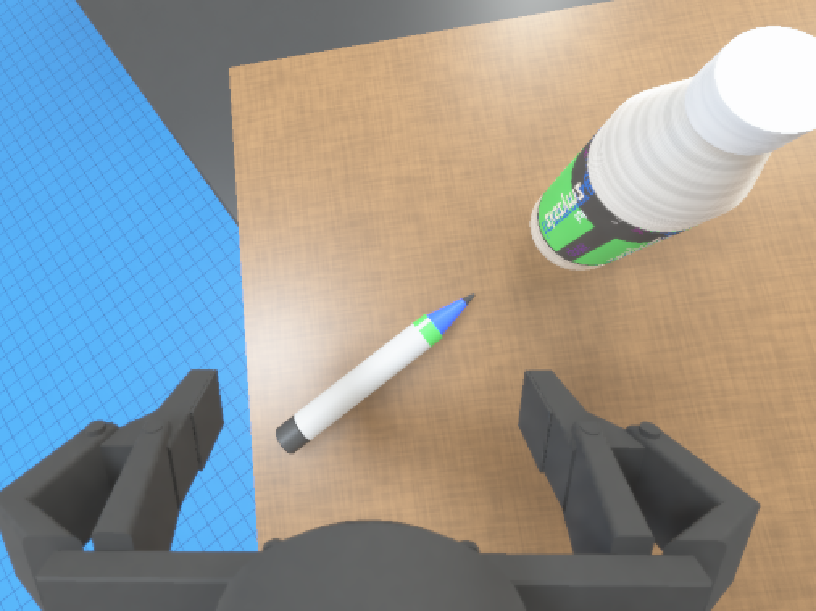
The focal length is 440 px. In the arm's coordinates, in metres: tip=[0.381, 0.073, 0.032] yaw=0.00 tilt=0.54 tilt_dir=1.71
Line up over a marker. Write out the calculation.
Marker: at (366, 376)
Spot straight below the gripper: (384, 379)
Error right in the picture ≈ -0.009 m
Error up in the picture ≈ 0.002 m
Picture right, in the arm's axes = (cos(yaw), sin(yaw)) = (cos(0.00), sin(0.00)) = (1.000, 0.000)
Picture up, in the arm's axes = (-sin(yaw), cos(yaw)) = (0.000, 1.000)
Move = error right × picture right + error up × picture up = -0.009 × (1.000, 0.000) + 0.002 × (0.000, 1.000) = (-0.009, 0.002) m
Goal = tip + move = (0.381, 0.073) + (-0.009, 0.002) = (0.372, 0.075) m
Length of the move = √((-0.009)² + 0.002²) = 0.009 m
Lined up before moving (within 0.02 m)? 0.009 < 0.02, so yes
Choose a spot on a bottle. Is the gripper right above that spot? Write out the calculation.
Bottle: at (679, 152)
Spot straight below the gripper: (384, 379)
Error right in the picture ≈ 0.094 m
Error up in the picture ≈ 0.073 m
Picture right, in the arm's axes = (cos(yaw), sin(yaw)) = (cos(0.00), sin(0.00)) = (1.000, 0.000)
Picture up, in the arm's axes = (-sin(yaw), cos(yaw)) = (0.000, 1.000)
Move = error right × picture right + error up × picture up = 0.094 × (1.000, 0.000) + 0.073 × (0.000, 1.000) = (0.094, 0.073) m
Goal = tip + move = (0.381, 0.073) + (0.094, 0.073) = (0.475, 0.146) m
Length of the move = √(0.094² + 0.073²) = 0.119 m
Lined up (within 0.02 m)? 0.119 ≥ 0.02, so no
